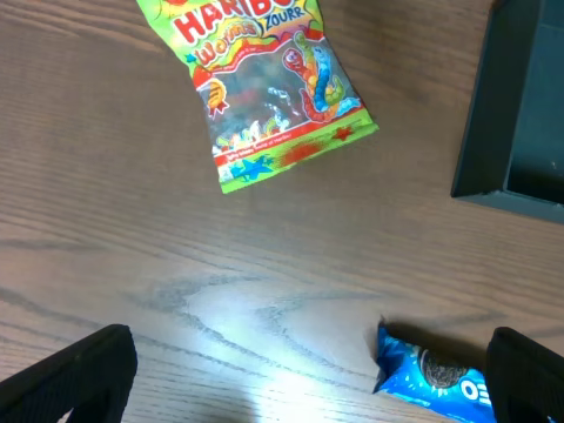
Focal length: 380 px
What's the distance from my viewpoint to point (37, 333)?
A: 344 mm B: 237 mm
A

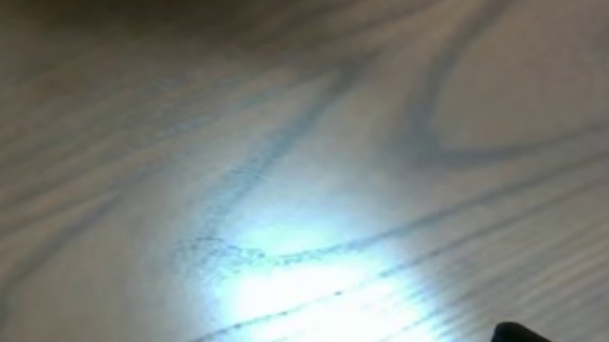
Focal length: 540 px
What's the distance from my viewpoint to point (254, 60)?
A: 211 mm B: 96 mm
A

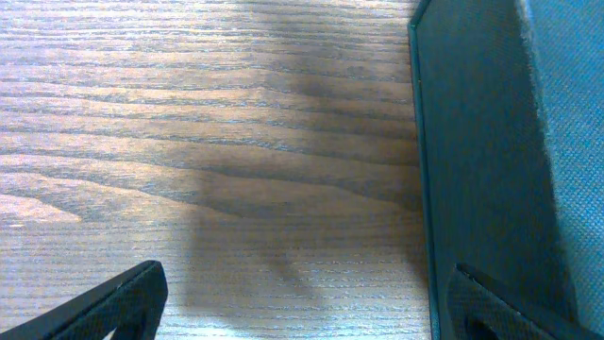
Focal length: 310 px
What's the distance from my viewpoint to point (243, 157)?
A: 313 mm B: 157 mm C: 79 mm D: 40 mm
B

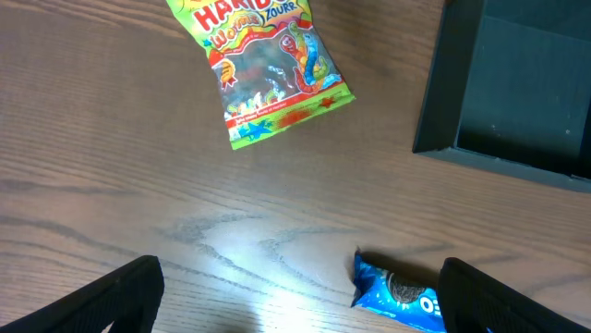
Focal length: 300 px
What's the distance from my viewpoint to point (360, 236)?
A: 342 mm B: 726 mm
A

